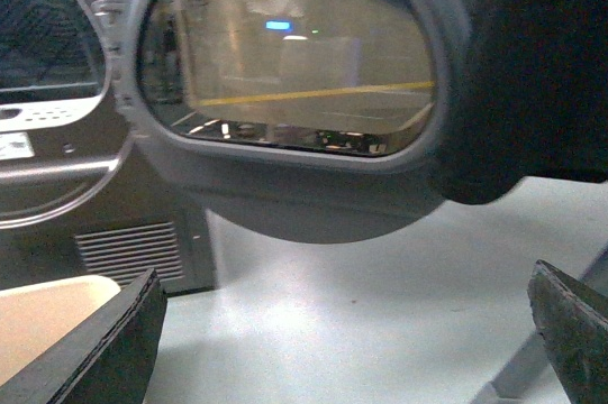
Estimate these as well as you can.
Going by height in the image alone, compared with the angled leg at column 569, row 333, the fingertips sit higher.
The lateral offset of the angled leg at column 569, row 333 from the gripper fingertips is 4.4 cm to the right.
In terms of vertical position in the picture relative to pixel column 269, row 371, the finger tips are further up.
